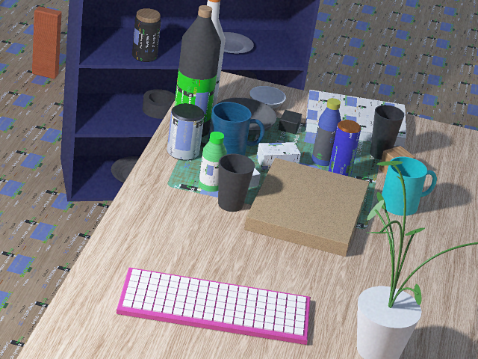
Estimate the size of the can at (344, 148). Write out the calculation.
True span ≈ 12.3 cm
Edges: (339, 173), (350, 121)
Span in the image = √((350 - 339)² + (173 - 121)²) = 53 px
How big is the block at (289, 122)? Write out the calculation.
True span ≈ 5.4 cm
Edges: (287, 132), (292, 111)
Span in the image = √((292 - 287)² + (132 - 111)²) = 22 px
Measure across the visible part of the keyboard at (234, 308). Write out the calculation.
True span ≈ 35.7 cm
Edges: (122, 290), (308, 320)
Span in the image = √((308 - 122)² + (320 - 290)²) = 188 px
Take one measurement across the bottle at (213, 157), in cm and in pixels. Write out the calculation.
True span ≈ 13.5 cm
Edges: (208, 191), (218, 132)
Span in the image = √((218 - 208)² + (191 - 132)²) = 60 px
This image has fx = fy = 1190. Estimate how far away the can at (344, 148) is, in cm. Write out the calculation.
Depth = focal length · true span / span in the image = 1190 · 12.3 / 53 = 276.2 cm
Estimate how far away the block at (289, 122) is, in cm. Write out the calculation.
Depth = focal length · true span / span in the image = 1190 · 5.4 / 22 = 292.1 cm
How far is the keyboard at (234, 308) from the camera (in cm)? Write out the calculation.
Depth = focal length · true span / span in the image = 1190 · 35.7 / 188 = 226.0 cm
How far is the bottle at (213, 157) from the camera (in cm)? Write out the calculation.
Depth = focal length · true span / span in the image = 1190 · 13.5 / 60 = 267.8 cm
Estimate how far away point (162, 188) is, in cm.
257.6
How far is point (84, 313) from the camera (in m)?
2.20
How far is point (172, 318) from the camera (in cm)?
220.6
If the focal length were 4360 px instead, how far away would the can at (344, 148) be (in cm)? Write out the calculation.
Depth = focal length · true span / span in the image = 4360 · 12.3 / 53 = 1011.8 cm
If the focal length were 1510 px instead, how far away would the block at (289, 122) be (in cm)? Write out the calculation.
Depth = focal length · true span / span in the image = 1510 · 5.4 / 22 = 370.6 cm
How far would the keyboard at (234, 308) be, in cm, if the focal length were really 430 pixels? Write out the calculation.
Depth = focal length · true span / span in the image = 430 · 35.7 / 188 = 81.7 cm
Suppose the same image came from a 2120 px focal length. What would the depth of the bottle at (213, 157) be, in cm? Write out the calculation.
Depth = focal length · true span / span in the image = 2120 · 13.5 / 60 = 477.0 cm
